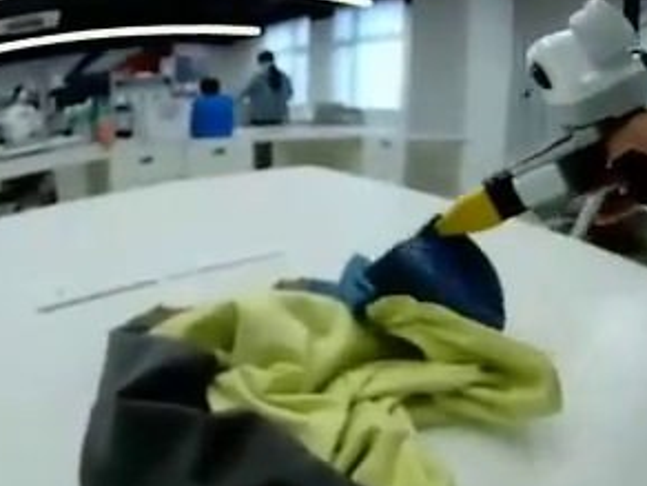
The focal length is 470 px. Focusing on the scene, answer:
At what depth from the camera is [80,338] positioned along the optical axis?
0.35 m

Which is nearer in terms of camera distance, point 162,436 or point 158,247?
point 162,436

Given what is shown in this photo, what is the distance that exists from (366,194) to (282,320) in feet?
2.28

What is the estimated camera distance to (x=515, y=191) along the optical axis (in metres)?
0.28

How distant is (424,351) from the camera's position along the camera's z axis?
0.872 ft

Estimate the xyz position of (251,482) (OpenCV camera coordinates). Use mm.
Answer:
(-28, 91, 163)

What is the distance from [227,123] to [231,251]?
2.25 meters

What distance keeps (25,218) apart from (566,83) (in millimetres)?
913

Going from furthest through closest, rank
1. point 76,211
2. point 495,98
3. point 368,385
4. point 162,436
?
point 495,98, point 76,211, point 368,385, point 162,436

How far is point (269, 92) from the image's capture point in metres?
4.54

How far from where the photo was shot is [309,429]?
20.9cm

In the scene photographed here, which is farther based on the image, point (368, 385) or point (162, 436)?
point (368, 385)

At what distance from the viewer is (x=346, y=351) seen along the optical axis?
0.28m

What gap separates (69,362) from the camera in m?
0.31

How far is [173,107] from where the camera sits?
2394mm

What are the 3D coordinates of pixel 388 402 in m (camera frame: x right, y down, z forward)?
(0.036, 0.087, 0.246)

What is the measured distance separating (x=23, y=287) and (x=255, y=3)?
6438mm

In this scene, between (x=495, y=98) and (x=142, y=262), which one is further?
(x=495, y=98)

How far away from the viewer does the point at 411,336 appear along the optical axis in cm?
27.1

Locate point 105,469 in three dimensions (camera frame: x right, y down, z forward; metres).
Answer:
(-0.103, 0.100, 0.182)

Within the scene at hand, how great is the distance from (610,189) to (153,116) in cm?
242.6

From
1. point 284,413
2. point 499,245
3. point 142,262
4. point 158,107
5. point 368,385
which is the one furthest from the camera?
point 158,107

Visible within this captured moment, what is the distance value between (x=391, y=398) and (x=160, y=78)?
611.4 cm
